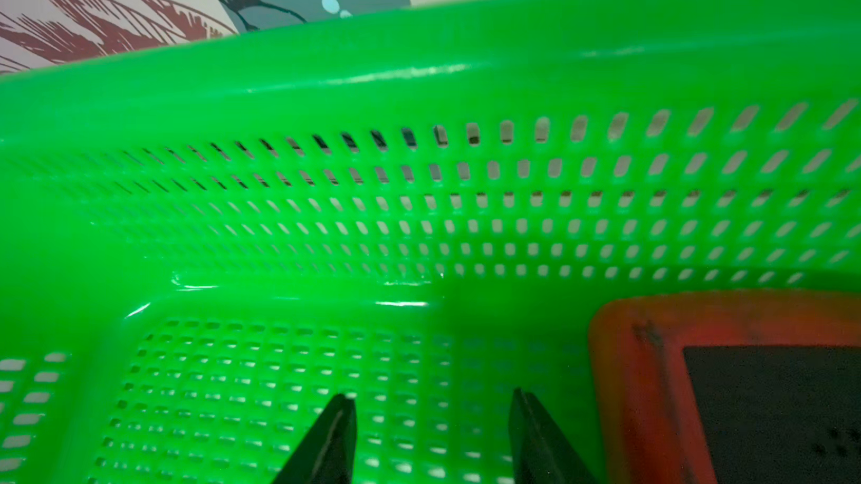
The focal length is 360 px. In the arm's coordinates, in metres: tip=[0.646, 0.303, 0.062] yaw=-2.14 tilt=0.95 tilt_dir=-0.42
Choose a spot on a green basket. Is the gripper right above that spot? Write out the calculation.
Green basket: at (231, 230)
Spot straight below the gripper: (447, 410)
Gap right in the image ≈ -0.071 m
Gap up in the image ≈ 0.052 m
Image right, in the arm's axes = (cos(yaw), sin(yaw)) = (cos(-2.14), sin(-2.14)) = (-0.539, -0.842)
Image up, in the arm's axes = (-sin(yaw), cos(yaw)) = (0.842, -0.539)
Move = gap right × image right + gap up × image up = -0.071 × (-0.539, -0.842) + 0.052 × (0.842, -0.539) = (0.082, 0.032) m
New position = tip + move = (0.646, 0.303) + (0.082, 0.032) = (0.728, 0.335) m
Distance to move = √(0.082² + 0.032²) = 0.088 m
Lined up (within 0.02 m)? 0.088 ≥ 0.02, so no
